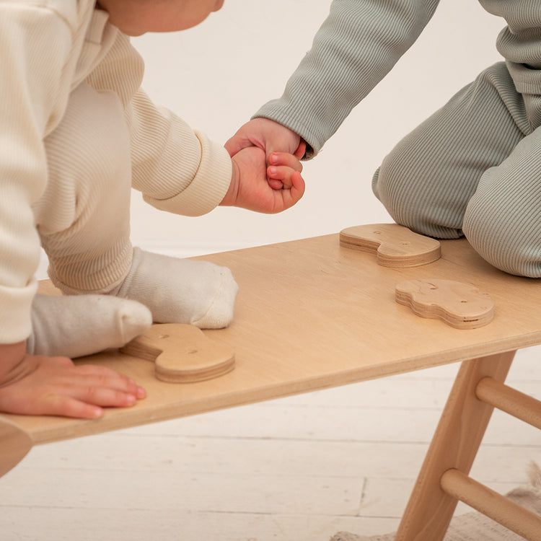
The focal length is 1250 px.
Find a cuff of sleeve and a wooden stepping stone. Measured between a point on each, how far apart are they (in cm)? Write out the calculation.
Cuff of sleeve: pixel (201, 183), depth ≈ 124.6 cm
Wooden stepping stone: pixel (181, 353), depth ≈ 107.2 cm
Gap across the image ≈ 15.8 cm
Depth gap = 124.6 - 107.2 = 17.4 cm
Total distance = √(gap across the image² + depth gap²) = √(15.8² + 17.4²) = 23.5 cm
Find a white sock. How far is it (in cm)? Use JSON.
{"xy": [181, 290], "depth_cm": 116.3}
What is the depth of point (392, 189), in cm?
144.3
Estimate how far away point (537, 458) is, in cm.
166.1
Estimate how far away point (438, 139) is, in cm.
145.3
